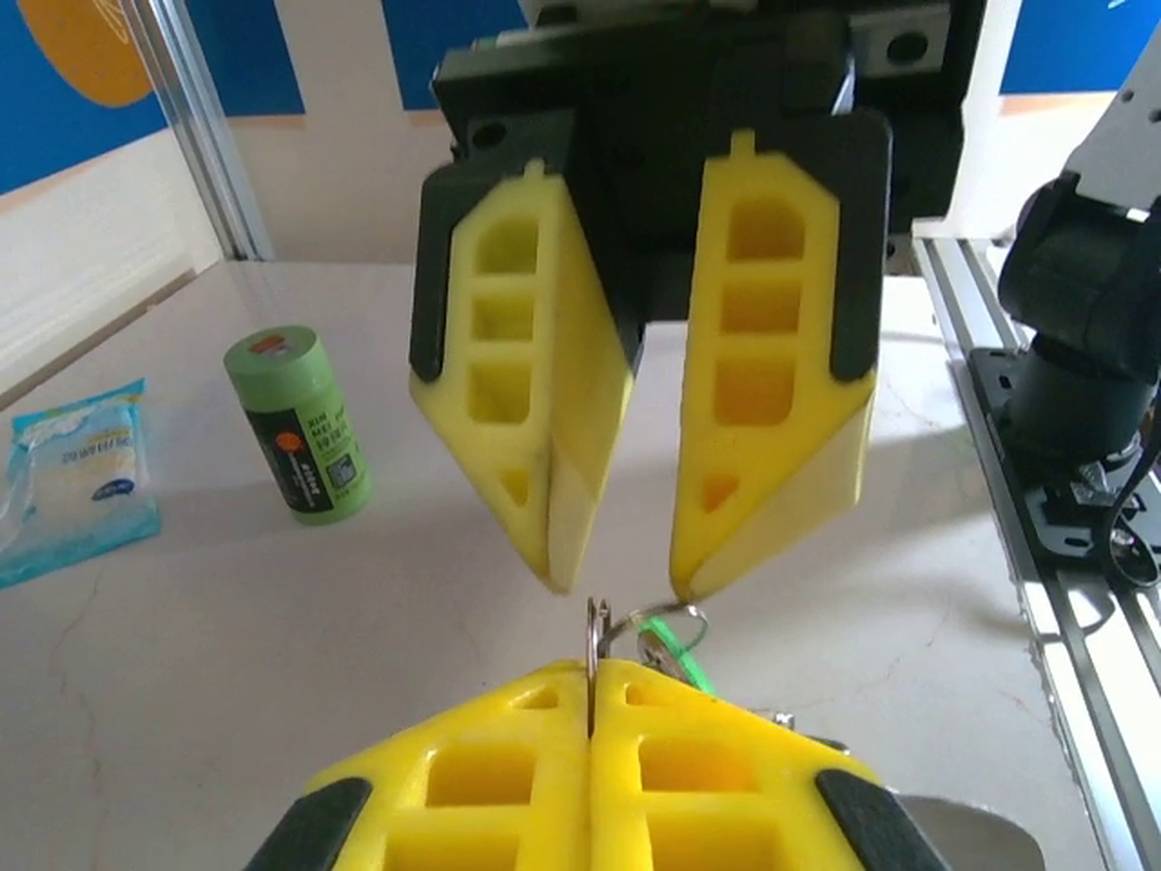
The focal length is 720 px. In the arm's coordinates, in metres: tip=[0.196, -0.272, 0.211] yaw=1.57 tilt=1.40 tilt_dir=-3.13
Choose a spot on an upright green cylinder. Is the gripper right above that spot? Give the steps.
Upright green cylinder: at (300, 421)
Where the gripper would land: below the picture
Offset right in the picture: about -0.162 m
Offset up in the picture: about 0.255 m
Picture right, in the arm's axes = (cos(yaw), sin(yaw)) = (cos(1.57), sin(1.57)) = (0.001, 1.000)
Picture up, in the arm's axes = (-sin(yaw), cos(yaw)) = (-1.000, 0.001)
Move = offset right * picture right + offset up * picture up = -0.162 * (0.001, 1.000) + 0.255 * (-1.000, 0.001) = (-0.255, -0.162) m
New position = tip + move = (0.196, -0.272) + (-0.255, -0.162) = (-0.059, -0.434) m
Length of the move = sqrt((-0.255)^2 + (-0.162)^2) = 0.302 m
Lined up (within 0.02 m)? 0.302 >= 0.02, so no
